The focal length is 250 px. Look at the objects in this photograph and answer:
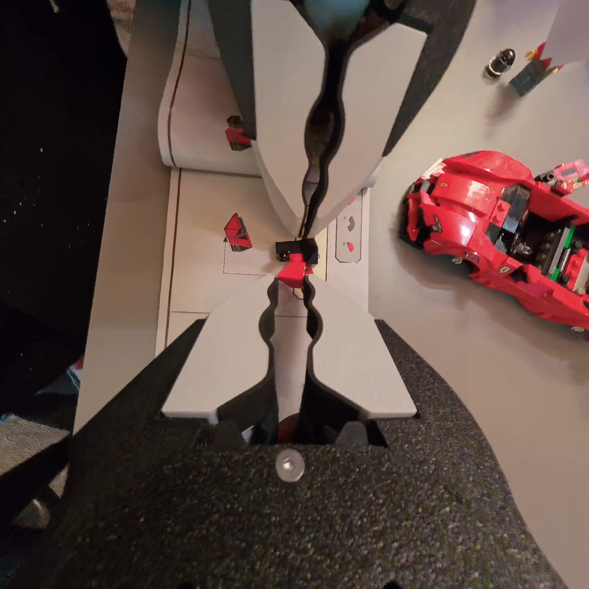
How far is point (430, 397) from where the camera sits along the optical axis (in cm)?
6.8

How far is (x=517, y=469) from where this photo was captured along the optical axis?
154 millimetres

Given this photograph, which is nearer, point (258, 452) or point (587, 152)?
point (258, 452)

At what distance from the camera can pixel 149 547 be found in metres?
0.040

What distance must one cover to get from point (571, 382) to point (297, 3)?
25.2 cm

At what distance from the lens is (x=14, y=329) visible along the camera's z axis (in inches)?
7.09

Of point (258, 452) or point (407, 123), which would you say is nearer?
point (258, 452)

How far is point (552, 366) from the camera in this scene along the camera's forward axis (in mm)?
163

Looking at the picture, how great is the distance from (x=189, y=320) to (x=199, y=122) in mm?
110

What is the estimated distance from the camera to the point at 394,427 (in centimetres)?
6.1

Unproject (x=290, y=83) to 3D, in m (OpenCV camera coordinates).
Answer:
(-0.001, -0.081, 0.095)

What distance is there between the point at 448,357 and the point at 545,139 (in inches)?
7.05

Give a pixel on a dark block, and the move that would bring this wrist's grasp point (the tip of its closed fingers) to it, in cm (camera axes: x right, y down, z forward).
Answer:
[527,78], offset (16.9, -14.6, 3.3)

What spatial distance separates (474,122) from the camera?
7.05 inches

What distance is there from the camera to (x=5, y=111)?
0.154 meters

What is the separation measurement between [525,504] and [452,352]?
0.100 meters

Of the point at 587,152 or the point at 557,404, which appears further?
the point at 587,152

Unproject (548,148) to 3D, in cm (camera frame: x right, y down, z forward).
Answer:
(18.7, -10.7, 18.2)
